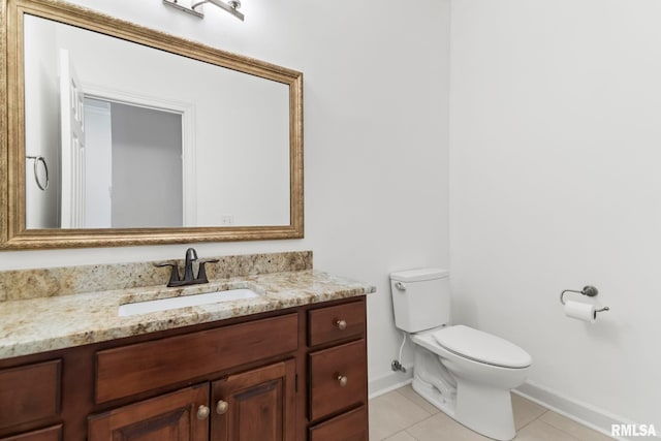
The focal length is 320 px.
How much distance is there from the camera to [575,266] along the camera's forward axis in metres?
1.79

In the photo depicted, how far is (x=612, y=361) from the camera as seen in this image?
1.65 metres

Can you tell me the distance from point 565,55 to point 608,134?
532mm

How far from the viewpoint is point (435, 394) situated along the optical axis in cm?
196

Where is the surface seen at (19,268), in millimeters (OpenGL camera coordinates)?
(-1057, -161, -1098)

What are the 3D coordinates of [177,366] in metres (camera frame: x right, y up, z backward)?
(-0.42, -0.40, -0.89)

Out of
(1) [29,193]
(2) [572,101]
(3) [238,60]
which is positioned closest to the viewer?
(1) [29,193]

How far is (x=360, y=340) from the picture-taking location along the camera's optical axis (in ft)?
4.18

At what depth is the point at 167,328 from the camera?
87 centimetres

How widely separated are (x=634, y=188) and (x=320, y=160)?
1562 millimetres

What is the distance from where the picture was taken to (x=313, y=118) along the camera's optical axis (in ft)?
5.80

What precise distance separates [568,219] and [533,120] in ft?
2.07

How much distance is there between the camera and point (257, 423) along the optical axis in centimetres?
102

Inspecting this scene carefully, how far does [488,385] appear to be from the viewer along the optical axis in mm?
1639

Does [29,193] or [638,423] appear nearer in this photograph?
[29,193]

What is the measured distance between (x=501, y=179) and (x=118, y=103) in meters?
2.16

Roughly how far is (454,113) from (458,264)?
1.13 metres

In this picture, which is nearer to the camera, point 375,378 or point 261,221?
point 261,221

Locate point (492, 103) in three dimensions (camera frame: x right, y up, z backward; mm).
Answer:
(1091, 787, -2182)

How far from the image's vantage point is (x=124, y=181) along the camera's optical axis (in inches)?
51.0

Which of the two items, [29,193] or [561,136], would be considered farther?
[561,136]

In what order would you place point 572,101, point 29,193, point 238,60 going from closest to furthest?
1. point 29,193
2. point 238,60
3. point 572,101

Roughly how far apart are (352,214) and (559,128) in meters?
1.28
